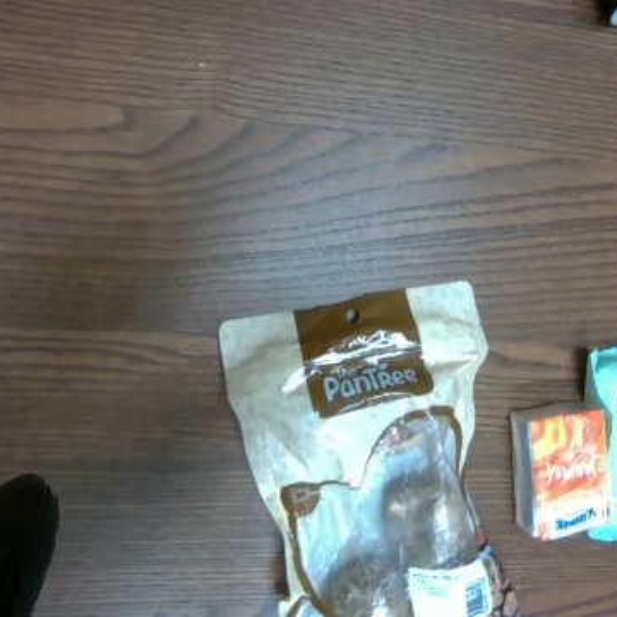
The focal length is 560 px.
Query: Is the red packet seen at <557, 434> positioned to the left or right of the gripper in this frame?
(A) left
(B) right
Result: B
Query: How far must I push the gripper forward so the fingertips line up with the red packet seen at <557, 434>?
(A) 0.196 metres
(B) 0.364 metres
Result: A
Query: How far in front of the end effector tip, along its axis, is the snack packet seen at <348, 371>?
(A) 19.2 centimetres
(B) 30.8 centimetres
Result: A
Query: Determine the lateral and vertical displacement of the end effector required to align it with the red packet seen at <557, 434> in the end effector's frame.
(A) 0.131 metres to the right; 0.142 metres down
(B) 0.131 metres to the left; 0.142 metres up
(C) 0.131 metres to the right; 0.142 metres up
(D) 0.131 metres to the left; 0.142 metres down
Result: A
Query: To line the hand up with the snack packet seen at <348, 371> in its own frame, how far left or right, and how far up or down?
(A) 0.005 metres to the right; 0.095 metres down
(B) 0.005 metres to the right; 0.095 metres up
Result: A
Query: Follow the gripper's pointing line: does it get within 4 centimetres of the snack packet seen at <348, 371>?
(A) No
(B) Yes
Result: A
